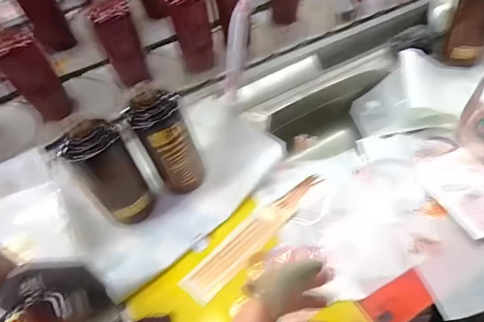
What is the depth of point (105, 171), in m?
0.467
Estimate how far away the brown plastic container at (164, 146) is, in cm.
52.9
